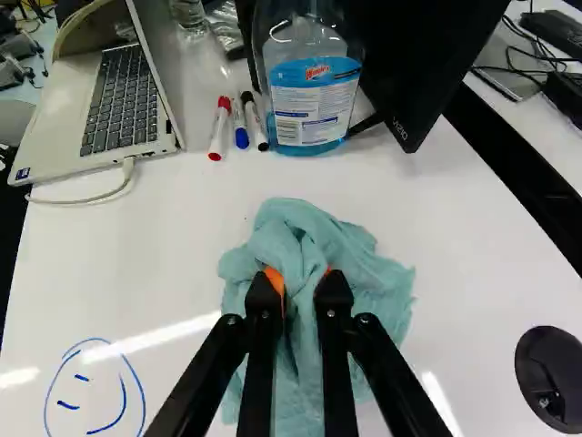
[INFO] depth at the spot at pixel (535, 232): 10.0 in.
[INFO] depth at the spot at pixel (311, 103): 9.1 in.
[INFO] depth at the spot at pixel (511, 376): 7.5 in.
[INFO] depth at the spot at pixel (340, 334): 4.5 in.
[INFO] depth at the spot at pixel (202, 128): 12.8 in.
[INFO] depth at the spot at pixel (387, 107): 10.2 in.
